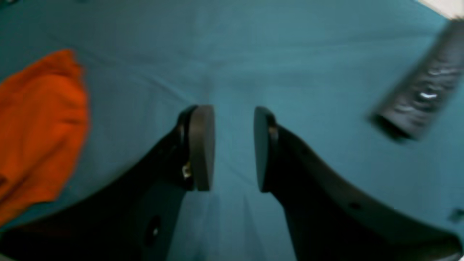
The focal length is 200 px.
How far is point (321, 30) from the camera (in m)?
0.22
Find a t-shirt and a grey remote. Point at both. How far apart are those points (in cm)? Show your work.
T-shirt: at (39, 127), depth ≈ 21.4 cm
Grey remote: at (417, 102), depth ≈ 18.8 cm
Difference across the image ≈ 38.8 cm
Depth difference = 21.4 − 18.8 = 2.6 cm
Distance = √(difference across the image² + depth difference²) = √(38.8² + 2.6²) = 38.9 cm
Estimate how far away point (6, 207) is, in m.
0.21
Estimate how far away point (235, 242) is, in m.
0.19
